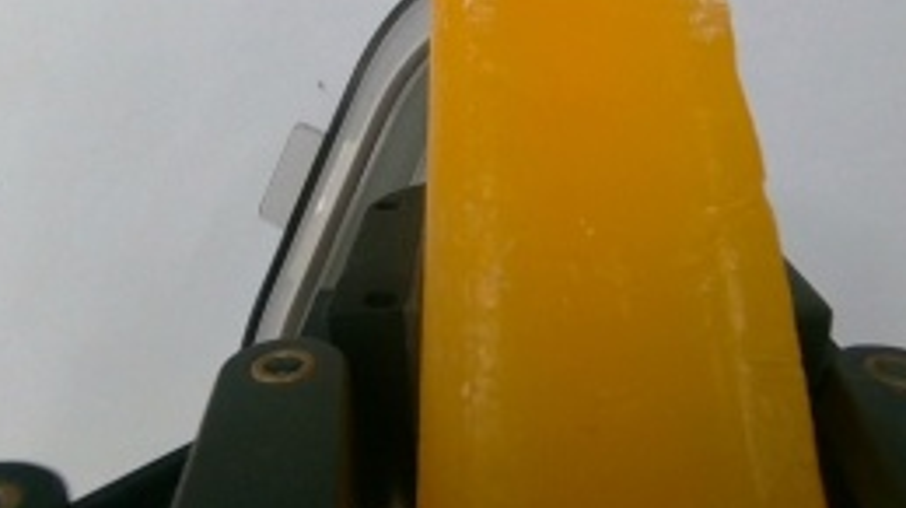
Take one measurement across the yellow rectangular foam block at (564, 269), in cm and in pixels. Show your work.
Physical span ≈ 3.5 cm
Opposite edges: (428, 269), (781, 269)
Span in pixels = 781 - 428 = 353 px
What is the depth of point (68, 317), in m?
0.21
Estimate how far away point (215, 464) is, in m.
0.06
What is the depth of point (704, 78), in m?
0.08
